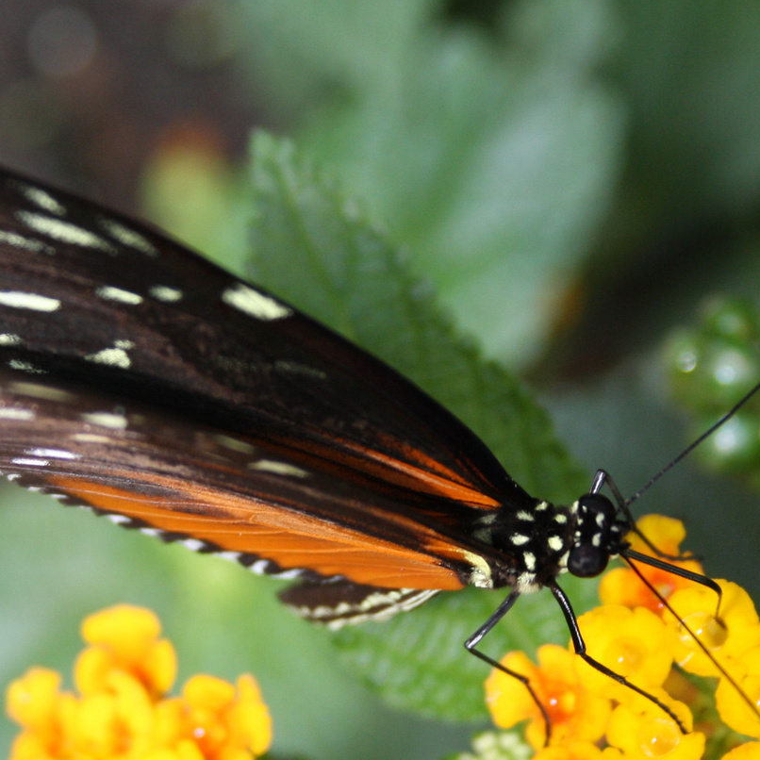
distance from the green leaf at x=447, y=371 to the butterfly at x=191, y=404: 18 millimetres
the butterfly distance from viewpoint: 116 millimetres
